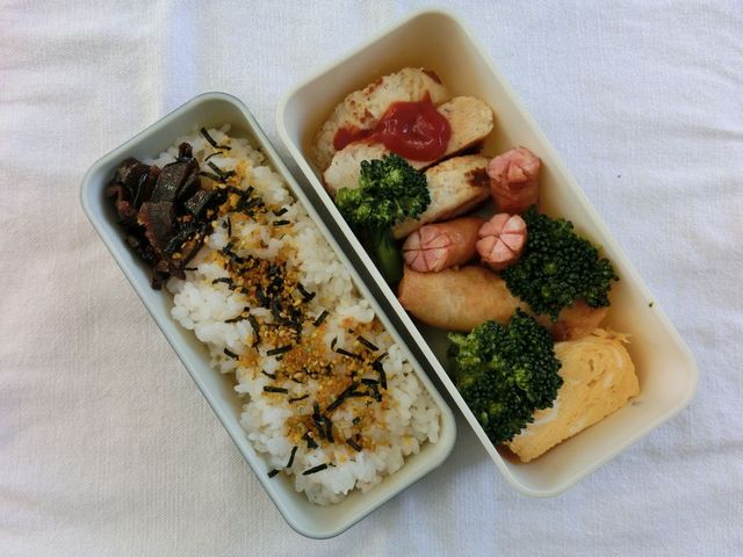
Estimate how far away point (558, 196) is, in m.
0.199
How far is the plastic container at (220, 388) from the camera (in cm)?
22.7
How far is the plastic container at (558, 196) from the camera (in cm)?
22.5
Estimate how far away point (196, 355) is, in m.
0.204
